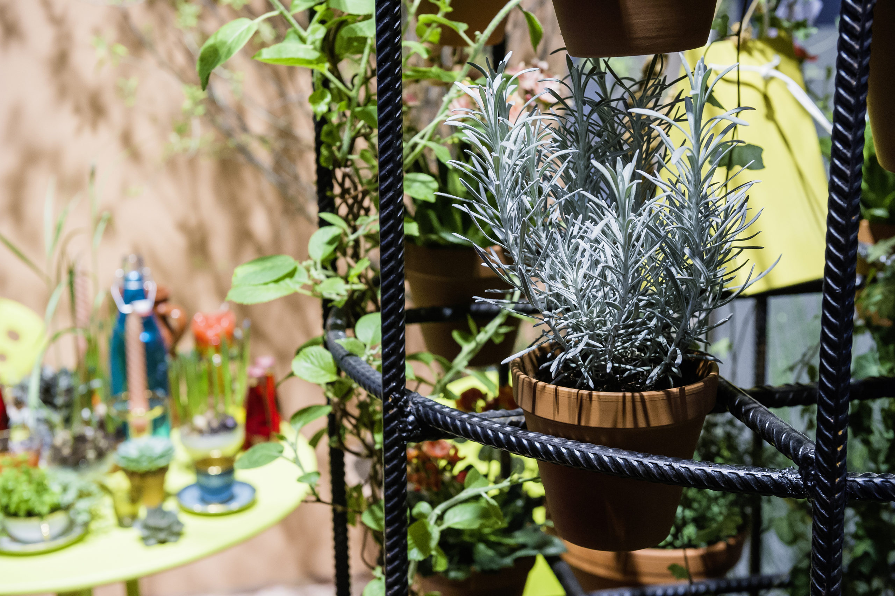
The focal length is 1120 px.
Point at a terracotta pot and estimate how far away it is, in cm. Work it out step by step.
Position in the image: (617, 428)
Edges: (610, 548), (614, 392)
Size in pixels = √((614 − 610)² + (548 − 392)²) = 156 px
Actual size ≈ 10.2 cm
Depth = focal length × actual size ÷ size in pixels = 1120 × 10.2 ÷ 156 = 73.2 cm
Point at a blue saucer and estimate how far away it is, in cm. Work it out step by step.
Position in the image: (216, 508)
Edges: (178, 502), (254, 497)
Size in pixels = √((254 − 178)² + (502 − 497)²) = 76 px
Actual size ≈ 11.3 cm
Depth = focal length × actual size ÷ size in pixels = 1120 × 11.3 ÷ 76 = 166.5 cm
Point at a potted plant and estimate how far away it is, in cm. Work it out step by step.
Position in the image: (610, 278)
Edges: (596, 70), (628, 547)
Size in pixels = √((628 − 596)² + (547 − 70)²) = 478 px
Actual size ≈ 31.0 cm
Depth = focal length × actual size ÷ size in pixels = 1120 × 31.0 ÷ 478 = 72.6 cm
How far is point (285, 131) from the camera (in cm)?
229.3
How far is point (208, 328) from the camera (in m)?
2.085
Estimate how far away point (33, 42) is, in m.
2.138
